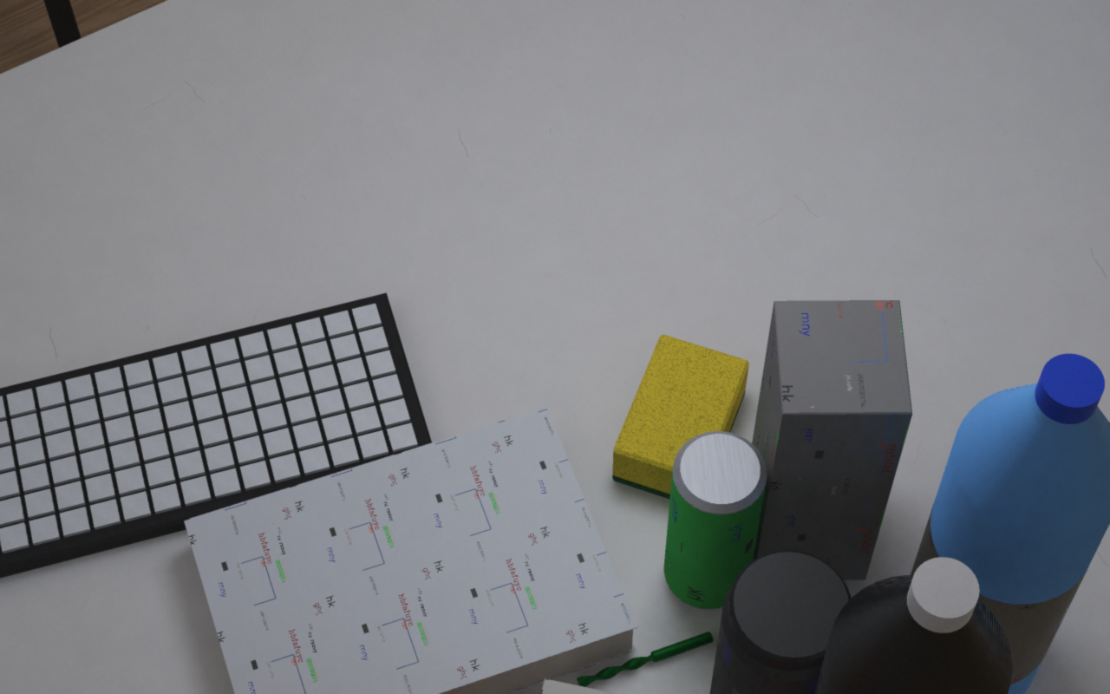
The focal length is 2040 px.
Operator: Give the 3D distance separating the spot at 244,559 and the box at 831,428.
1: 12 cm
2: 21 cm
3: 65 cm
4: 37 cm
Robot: 4
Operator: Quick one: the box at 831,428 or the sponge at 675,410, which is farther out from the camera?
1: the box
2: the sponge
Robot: 2
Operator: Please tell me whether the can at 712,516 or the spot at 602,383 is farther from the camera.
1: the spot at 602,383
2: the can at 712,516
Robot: 1
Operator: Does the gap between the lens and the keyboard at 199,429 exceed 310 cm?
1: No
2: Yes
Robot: 1
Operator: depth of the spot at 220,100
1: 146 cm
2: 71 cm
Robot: 1
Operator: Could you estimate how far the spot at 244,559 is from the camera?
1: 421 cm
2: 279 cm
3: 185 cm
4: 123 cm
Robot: 4
